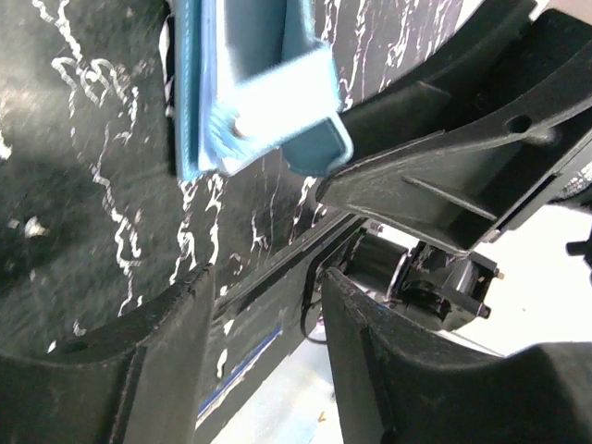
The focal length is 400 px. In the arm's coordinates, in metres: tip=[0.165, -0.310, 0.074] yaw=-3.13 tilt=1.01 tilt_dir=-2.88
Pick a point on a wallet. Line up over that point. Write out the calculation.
Wallet: pixel (258, 104)
Going straight down, the gripper lands at: (145, 216)
Gap right in the picture ≈ 0.020 m
Gap up in the picture ≈ 0.055 m
Picture right, in the arm's axes = (cos(yaw), sin(yaw)) = (cos(-3.13), sin(-3.13)) = (-1.000, -0.012)
Picture up, in the arm's axes = (-sin(yaw), cos(yaw)) = (0.012, -1.000)
Move = gap right · picture right + gap up · picture up = 0.020 · (-1.000, -0.012) + 0.055 · (0.012, -1.000) = (-0.019, -0.055) m
Target = tip + move = (0.165, -0.310) + (-0.019, -0.055) = (0.146, -0.365) m
Distance to move = √((-0.019)² + (-0.055)²) = 0.058 m
Lined up before the move (within 0.02 m)? 0.058 ≥ 0.02, so no
